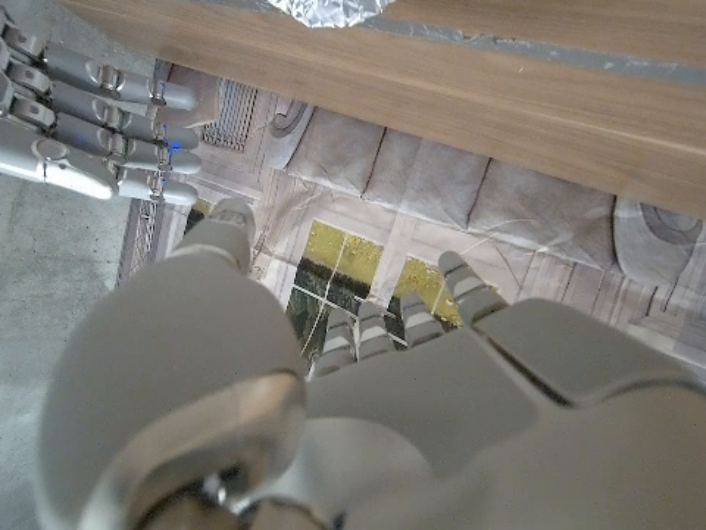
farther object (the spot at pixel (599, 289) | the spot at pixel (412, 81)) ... spot at pixel (599, 289)
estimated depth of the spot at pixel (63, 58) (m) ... 0.204
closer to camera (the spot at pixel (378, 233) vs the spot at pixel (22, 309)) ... spot at pixel (378, 233)
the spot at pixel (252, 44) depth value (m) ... 0.474
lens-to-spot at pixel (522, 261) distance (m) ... 0.485
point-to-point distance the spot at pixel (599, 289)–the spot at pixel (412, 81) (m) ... 0.346
